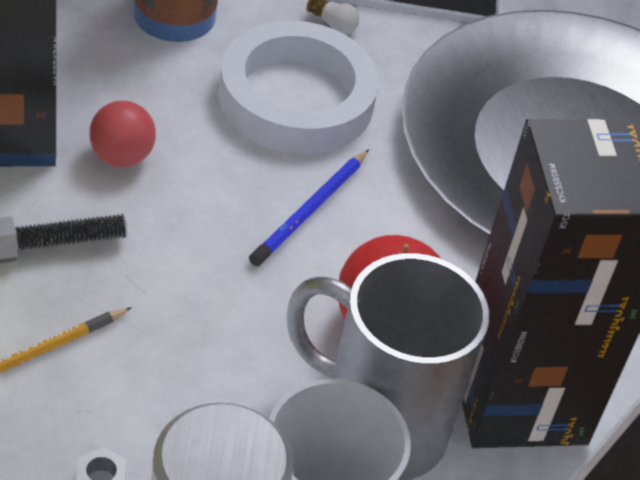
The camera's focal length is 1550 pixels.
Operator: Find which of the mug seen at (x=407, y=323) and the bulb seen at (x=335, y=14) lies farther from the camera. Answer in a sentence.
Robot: Looking at the mug seen at (x=407, y=323) and the bulb seen at (x=335, y=14), the one further back is the bulb.
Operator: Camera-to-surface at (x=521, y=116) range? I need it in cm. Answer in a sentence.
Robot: The surface at (x=521, y=116) appears at a camera distance of 107.9 cm.
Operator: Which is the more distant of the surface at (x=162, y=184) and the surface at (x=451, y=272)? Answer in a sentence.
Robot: Of the surface at (x=162, y=184) and the surface at (x=451, y=272), the more distant from the viewpoint is the surface at (x=162, y=184).
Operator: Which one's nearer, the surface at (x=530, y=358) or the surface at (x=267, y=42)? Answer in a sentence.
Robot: Of the surface at (x=267, y=42) and the surface at (x=530, y=358), the one nearer the lens is the surface at (x=530, y=358).
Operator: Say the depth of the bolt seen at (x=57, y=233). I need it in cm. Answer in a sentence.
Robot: The distance between the lens and the bolt seen at (x=57, y=233) is 93.7 cm.
